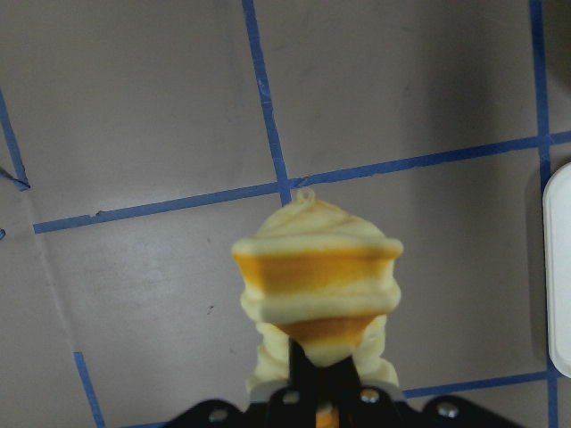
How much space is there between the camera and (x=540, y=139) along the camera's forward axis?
1.215 ft

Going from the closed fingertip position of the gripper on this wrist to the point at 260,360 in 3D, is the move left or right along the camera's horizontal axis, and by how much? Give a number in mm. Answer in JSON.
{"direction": "left", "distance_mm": 22}

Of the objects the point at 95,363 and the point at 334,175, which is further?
the point at 95,363

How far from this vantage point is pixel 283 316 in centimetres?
13.5

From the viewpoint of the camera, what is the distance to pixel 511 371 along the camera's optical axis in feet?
1.392

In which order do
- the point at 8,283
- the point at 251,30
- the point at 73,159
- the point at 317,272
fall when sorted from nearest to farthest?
the point at 317,272
the point at 251,30
the point at 73,159
the point at 8,283

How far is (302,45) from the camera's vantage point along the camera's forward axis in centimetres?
35.9

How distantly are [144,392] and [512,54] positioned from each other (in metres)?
0.489

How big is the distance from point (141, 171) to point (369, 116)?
21.8 centimetres

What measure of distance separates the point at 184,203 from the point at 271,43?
16.7 centimetres

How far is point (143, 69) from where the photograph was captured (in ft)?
1.208

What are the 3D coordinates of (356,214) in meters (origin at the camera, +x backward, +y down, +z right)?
(-0.392, 0.003, 0.062)

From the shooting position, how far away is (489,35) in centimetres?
35.2

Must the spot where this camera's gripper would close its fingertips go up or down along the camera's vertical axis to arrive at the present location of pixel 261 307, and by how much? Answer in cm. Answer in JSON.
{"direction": "up", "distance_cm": 2.8}

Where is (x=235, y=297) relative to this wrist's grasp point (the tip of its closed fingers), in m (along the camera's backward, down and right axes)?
(-0.256, 0.027, -0.067)

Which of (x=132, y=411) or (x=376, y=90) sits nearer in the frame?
(x=376, y=90)

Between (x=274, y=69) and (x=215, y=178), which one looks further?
(x=215, y=178)

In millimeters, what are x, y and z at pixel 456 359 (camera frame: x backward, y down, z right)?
(-423, 153, 170)

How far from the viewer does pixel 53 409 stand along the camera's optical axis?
1.484ft

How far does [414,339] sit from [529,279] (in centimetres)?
12.6

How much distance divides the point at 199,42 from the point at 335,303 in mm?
304

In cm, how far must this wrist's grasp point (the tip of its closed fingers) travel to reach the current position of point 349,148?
25.2

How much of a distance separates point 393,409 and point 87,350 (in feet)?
1.367

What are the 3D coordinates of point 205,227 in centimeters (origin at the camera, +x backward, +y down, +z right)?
(-40.0, 1.6, -8.3)

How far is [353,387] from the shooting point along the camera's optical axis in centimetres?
11.9

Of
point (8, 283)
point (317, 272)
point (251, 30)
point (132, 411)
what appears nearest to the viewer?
point (317, 272)

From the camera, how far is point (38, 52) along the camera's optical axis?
368 mm
